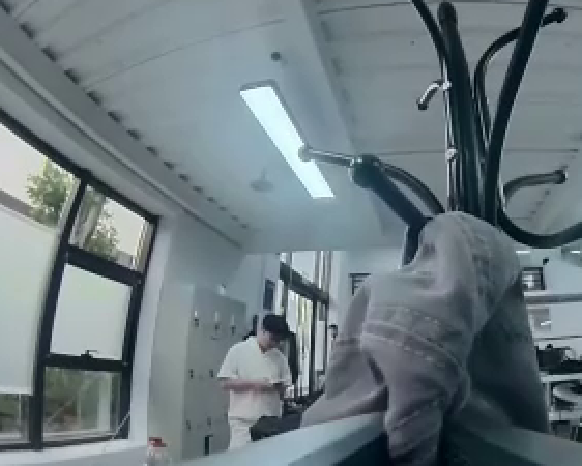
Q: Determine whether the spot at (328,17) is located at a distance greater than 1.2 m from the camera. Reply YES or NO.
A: YES
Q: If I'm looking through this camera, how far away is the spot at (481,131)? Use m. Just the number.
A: 0.25
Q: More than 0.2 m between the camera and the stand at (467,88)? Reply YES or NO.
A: YES
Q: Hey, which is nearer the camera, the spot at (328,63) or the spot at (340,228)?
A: spot at (328,63)
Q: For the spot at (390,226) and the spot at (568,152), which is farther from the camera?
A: spot at (390,226)
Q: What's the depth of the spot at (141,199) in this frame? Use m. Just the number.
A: 3.20
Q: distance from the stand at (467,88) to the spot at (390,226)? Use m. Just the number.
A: 3.44
